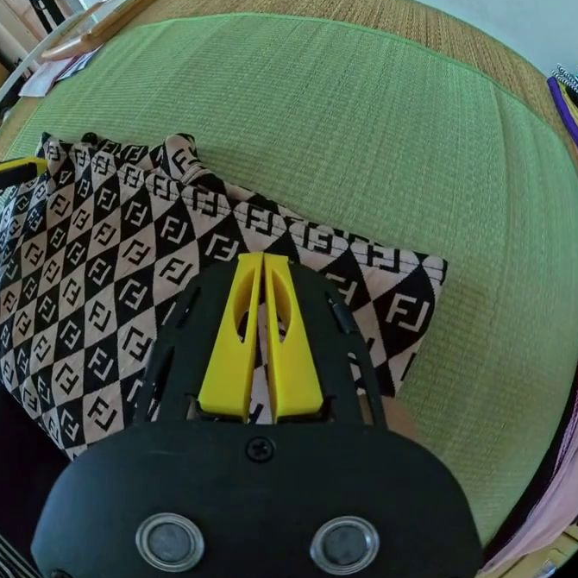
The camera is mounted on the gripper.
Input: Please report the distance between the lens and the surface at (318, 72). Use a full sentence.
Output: The distance from the camera to the surface at (318, 72) comes out to 0.297m.
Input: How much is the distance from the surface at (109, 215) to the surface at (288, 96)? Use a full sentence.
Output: The direct distance between the surface at (109, 215) and the surface at (288, 96) works out to 0.317m.
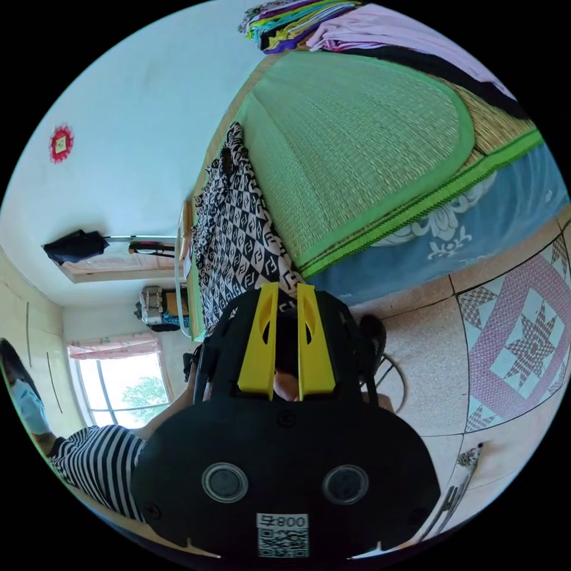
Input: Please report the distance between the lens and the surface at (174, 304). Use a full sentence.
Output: The distance from the camera to the surface at (174, 304) comes out to 2.929m.
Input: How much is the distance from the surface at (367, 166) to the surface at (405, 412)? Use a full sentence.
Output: The direct distance between the surface at (367, 166) and the surface at (405, 412) works out to 1.101m.
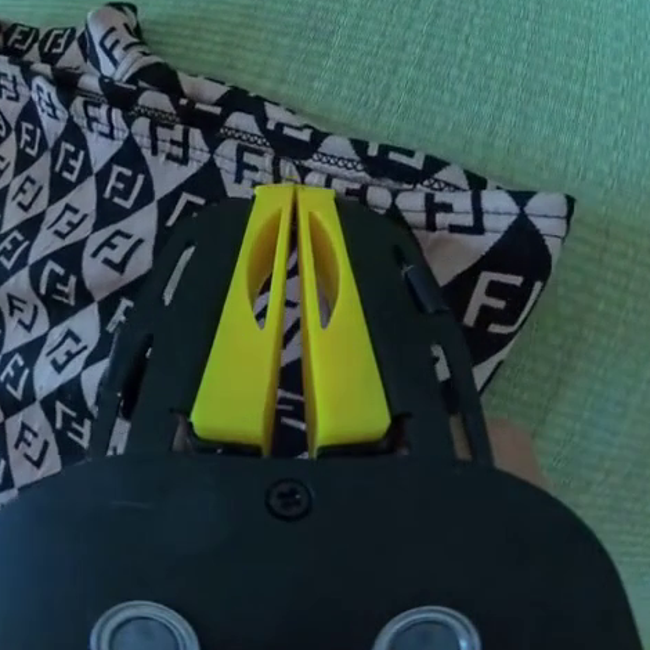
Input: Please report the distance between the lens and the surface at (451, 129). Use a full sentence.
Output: The distance from the camera to the surface at (451, 129) comes out to 0.217m.
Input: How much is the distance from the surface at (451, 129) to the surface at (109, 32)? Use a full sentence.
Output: The direct distance between the surface at (451, 129) and the surface at (109, 32) works out to 0.260m.
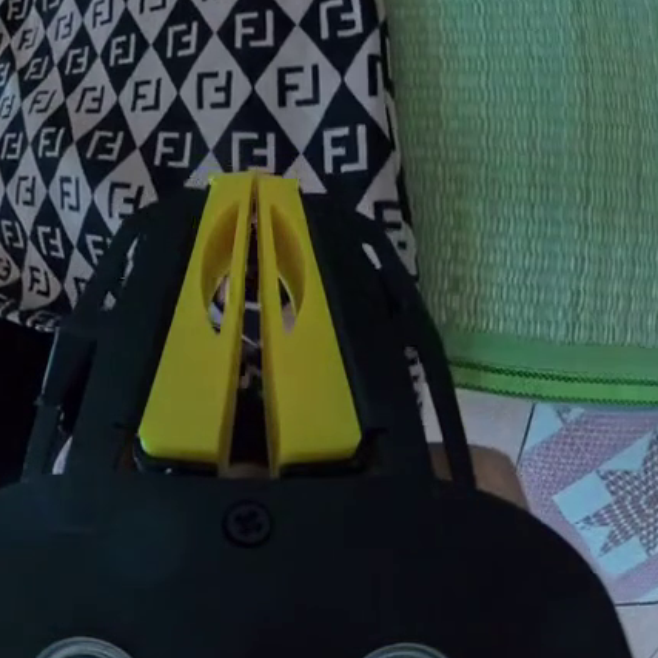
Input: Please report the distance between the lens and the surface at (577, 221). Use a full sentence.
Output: The distance from the camera to the surface at (577, 221) comes out to 0.225m.
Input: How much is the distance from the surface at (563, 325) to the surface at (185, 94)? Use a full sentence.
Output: The direct distance between the surface at (563, 325) and the surface at (185, 94) works out to 0.295m.
